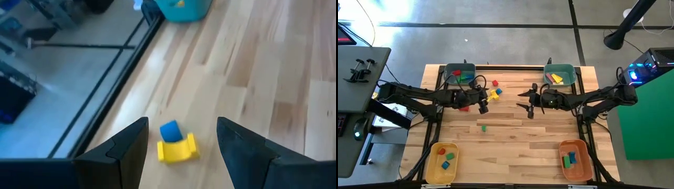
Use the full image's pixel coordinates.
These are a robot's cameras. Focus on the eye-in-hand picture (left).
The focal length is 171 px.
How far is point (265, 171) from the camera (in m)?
0.062
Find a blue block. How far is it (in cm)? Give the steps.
Location: (170, 130)
Endpoints: (166, 123), (174, 142)
Size in the image = √((174 - 166)² + (142 - 123)²) = 21 px
Physical size ≈ 3.5 cm
Distance from the camera = focal length · physical size / size in the image = 171 · 3.5 / 21 = 28.5 cm
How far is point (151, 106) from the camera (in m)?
0.357
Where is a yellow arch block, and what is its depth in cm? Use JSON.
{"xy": [178, 149], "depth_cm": 27.4}
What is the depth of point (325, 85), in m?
0.256
